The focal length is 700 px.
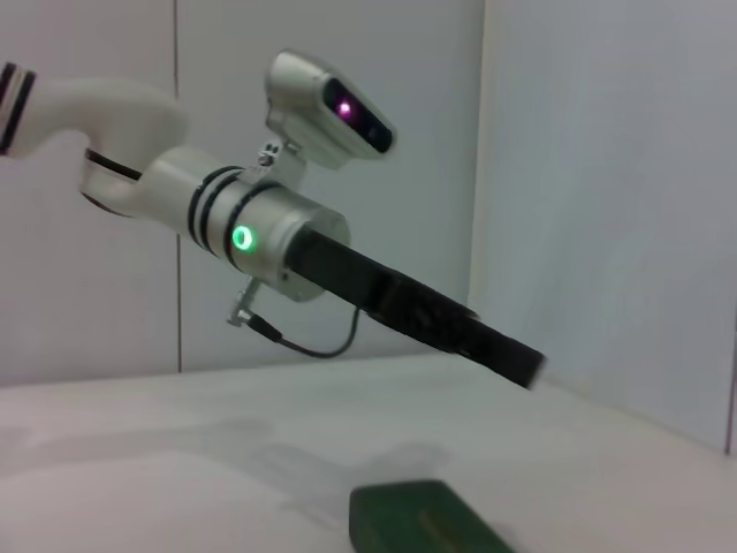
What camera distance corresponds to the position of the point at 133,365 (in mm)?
772

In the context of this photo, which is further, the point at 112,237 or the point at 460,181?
the point at 460,181

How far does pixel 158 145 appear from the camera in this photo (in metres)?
0.448

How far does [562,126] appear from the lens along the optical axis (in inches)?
30.08

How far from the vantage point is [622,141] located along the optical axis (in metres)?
0.689

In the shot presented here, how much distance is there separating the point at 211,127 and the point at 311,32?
0.153m

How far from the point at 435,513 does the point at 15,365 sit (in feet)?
1.683

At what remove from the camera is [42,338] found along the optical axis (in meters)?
0.729

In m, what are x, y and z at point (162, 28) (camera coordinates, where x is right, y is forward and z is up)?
(-0.216, 0.713, 0.254)

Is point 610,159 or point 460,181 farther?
point 460,181

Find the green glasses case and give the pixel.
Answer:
(427, 528)

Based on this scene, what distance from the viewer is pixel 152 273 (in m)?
0.763

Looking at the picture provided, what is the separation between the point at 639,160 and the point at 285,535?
470 mm

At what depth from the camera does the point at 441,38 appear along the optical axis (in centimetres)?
84.6

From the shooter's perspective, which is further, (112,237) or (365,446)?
(112,237)

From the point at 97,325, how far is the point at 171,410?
0.490 ft

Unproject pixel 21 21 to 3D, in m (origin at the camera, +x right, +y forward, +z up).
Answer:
(-0.333, 0.659, 0.241)

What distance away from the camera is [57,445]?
0.574 metres
